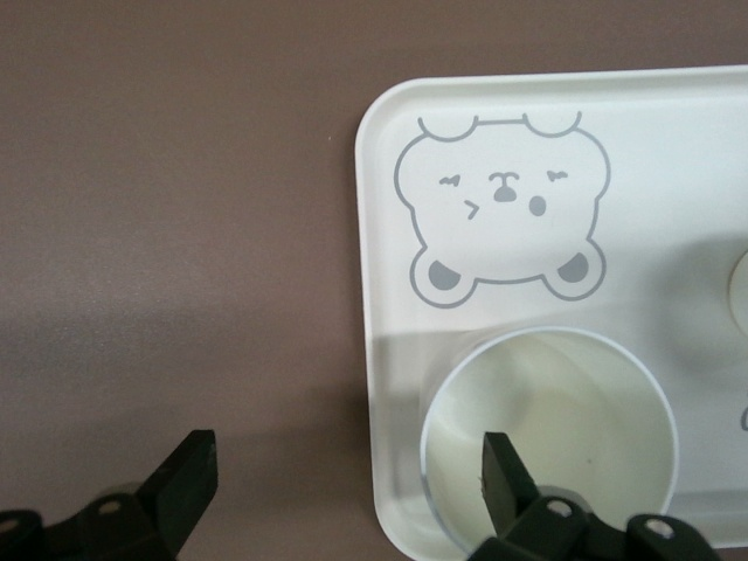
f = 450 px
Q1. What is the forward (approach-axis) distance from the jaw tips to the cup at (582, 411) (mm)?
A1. I'd say 37 mm.

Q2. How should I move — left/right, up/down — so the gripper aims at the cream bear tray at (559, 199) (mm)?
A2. Translate 98 mm right and 99 mm up.

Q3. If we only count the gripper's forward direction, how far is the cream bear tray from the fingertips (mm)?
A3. Approx. 62 mm.

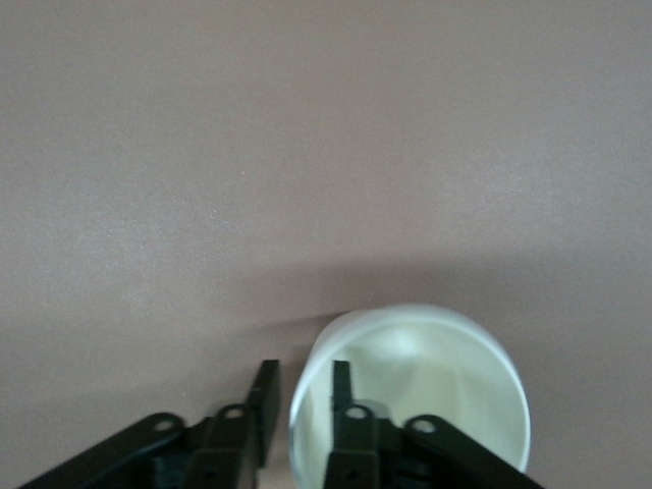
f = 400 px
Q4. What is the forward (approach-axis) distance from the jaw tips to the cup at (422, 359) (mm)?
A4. I'd say 24 mm.

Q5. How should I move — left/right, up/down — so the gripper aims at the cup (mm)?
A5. Translate 55 mm right and 8 mm up.

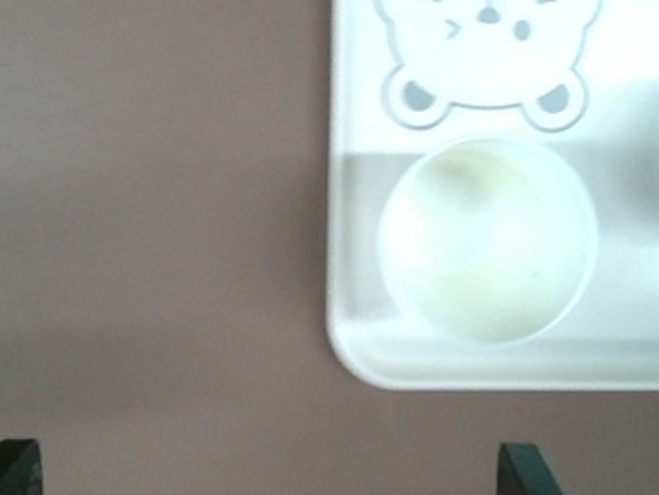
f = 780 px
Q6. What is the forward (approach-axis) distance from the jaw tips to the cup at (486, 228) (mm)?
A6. I'd say 195 mm.

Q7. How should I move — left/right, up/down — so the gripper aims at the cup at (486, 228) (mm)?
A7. Translate 87 mm right and 29 mm up.

